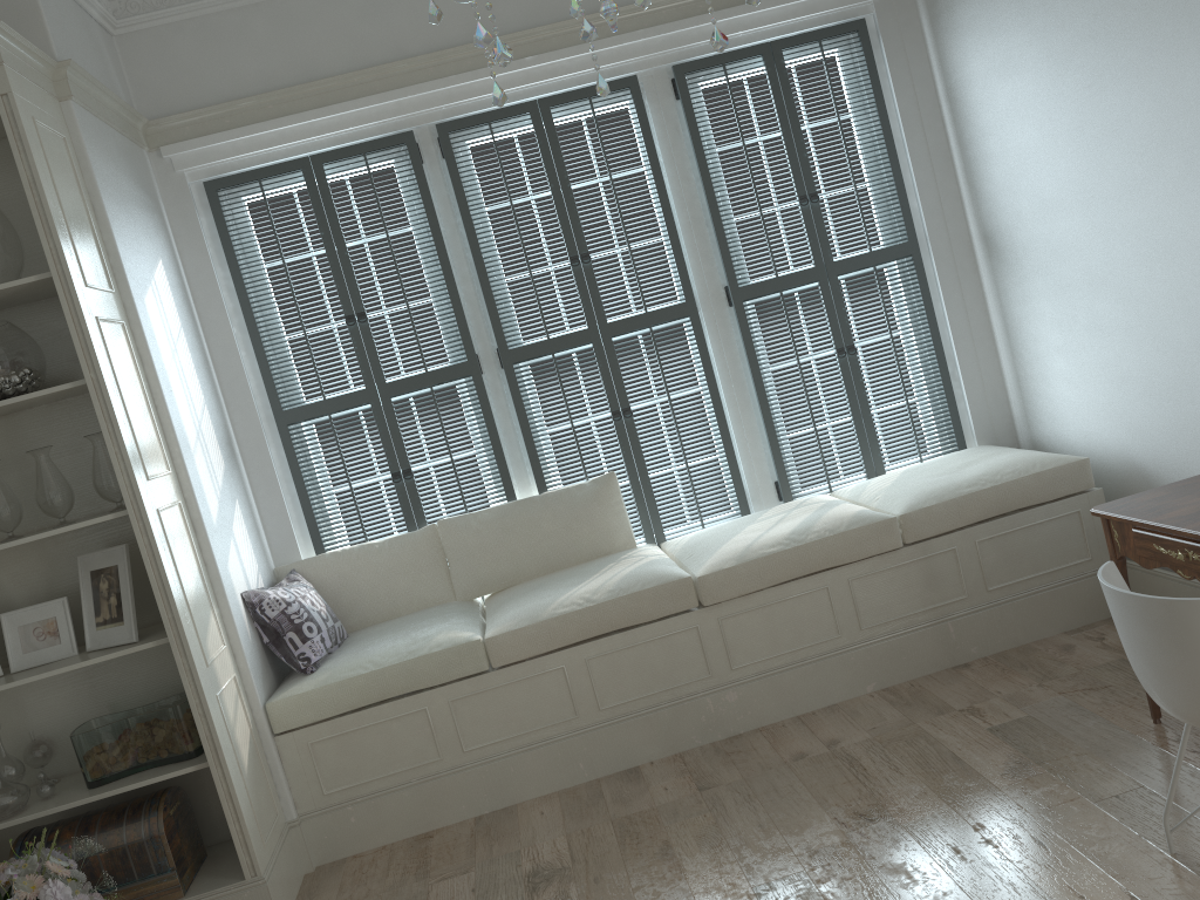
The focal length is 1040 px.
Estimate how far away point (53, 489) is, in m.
3.218
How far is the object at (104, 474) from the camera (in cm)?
329.0
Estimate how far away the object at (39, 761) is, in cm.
342.8
